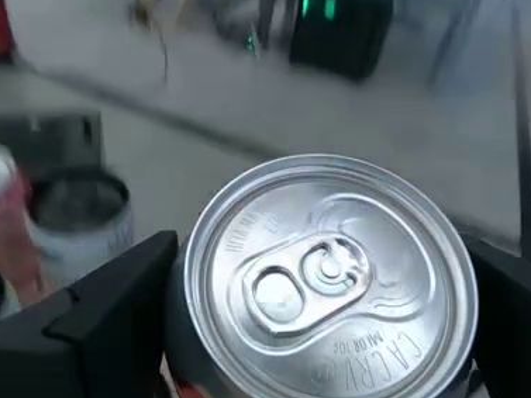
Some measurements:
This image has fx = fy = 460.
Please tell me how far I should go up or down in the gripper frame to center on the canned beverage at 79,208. 49 mm down
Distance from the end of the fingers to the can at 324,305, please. 30 mm
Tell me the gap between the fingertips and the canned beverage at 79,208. 183 mm
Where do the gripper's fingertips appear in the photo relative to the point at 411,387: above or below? above
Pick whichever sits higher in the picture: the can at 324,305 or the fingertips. the fingertips
